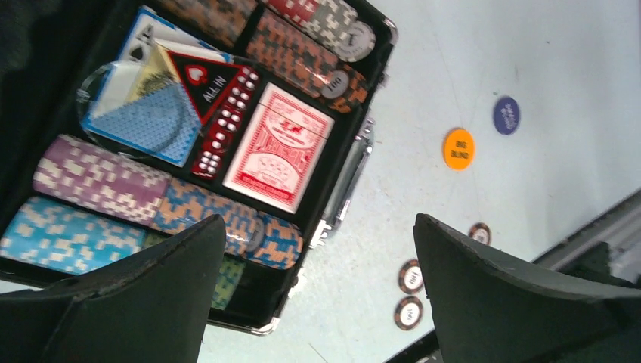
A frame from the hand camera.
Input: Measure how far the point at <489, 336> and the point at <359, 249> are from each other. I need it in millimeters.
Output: About 261 millimeters apart.
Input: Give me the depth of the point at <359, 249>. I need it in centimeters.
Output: I'd estimate 34.2 centimeters.
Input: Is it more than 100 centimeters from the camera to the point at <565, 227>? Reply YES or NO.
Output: NO
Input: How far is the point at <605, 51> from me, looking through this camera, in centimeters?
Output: About 49.9 centimeters from the camera.
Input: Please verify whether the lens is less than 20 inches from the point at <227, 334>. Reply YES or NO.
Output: YES
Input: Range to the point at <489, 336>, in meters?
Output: I'd say 0.083 meters.
